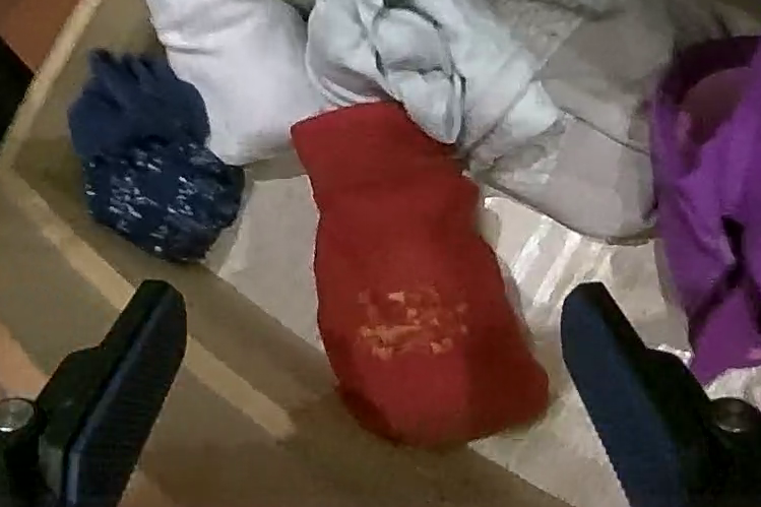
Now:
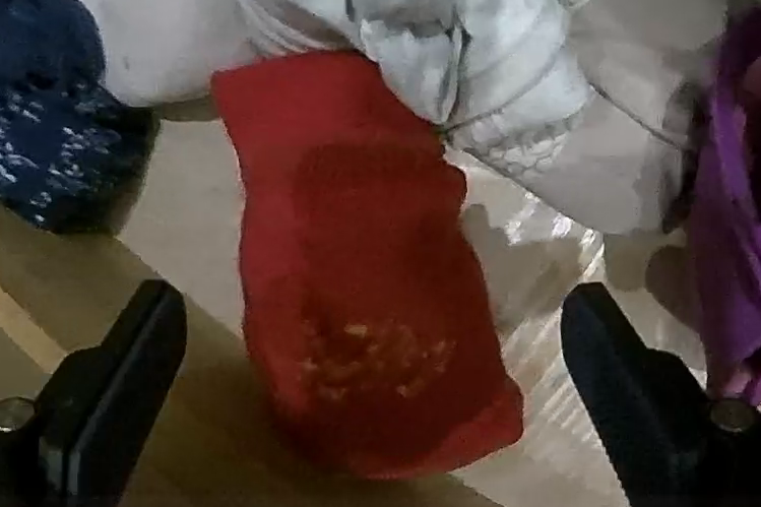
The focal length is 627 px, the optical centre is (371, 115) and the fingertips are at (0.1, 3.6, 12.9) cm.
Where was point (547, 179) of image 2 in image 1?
[547, 192]
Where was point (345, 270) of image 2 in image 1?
[388, 255]
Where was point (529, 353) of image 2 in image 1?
[546, 337]
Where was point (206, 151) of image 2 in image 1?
[289, 200]
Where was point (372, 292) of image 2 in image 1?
[409, 272]
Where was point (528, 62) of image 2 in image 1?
[506, 90]
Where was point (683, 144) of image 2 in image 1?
[647, 150]
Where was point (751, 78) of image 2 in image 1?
[699, 91]
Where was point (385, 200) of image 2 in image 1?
[419, 207]
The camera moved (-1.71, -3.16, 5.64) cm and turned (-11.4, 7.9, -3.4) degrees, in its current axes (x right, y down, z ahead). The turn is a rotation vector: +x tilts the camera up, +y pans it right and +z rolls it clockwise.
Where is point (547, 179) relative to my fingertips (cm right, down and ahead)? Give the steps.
Match in image 1: (547, 192)
Lens distortion: small
Without the rotation = (547, 192) rotated by (11.4, -7.9, 3.4) degrees = (455, 74)
Shift in y = 74 - 179 = -105 px
Pixels from centre = 74 - 115 = -41 px
Depth = (focal length * move down - pixels from centre * move ahead) / shift = (627 * (-3.16) - (-41) * 5.64) / (-105) = (-1981.32 - (-231.24)) / (-105) = -1750.08 / (-105) = 16.7 cm
Right of the camera = (x - centre x) * depth / focal length = (547 - 371) * 16.7 / 627 = 4.7 cm
Down from the camera = (y - centre y) * depth / focal length = (179 - 115) * 16.7 / 627 = 1.7 cm
From the fingertips = (right, down, depth) - fingertips = (4.7, 1.7, 16.7) - (0.1, 3.6, 12.9) = (4.6, -1.9, 3.8) cm
Between the fingers? no
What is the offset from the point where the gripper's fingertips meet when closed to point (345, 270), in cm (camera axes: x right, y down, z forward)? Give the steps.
Match in image 1: (388, 255)
Lens distortion: small
Without the rotation = (388, 255) rotated by (11.4, -7.9, 3.4) degrees = (297, 127)
Shift in y = 127 - 270 = -143 px
Pixels from centre = 127 - 115 = 12 px
Depth = (focal length * move down - pixels from centre * move ahead) / shift = (627 * (-3.16) - 12 * 5.64) / (-143) = (-1981.32 - 67.68) / (-143) = -2049 / (-143) = 14.3 cm
Right of the camera = (x - centre x) * depth / focal length = (345 - 371) * 14.3 / 627 = -0.6 cm
Down from the camera = (y - centre y) * depth / focal length = (270 - 115) * 14.3 / 627 = 3.5 cm
From the fingertips = (right, down, depth) - fingertips = (-0.6, 3.5, 14.3) - (0.1, 3.6, 12.9) = (-0.7, -0.1, 1.4) cm
Between the fingers? maybe
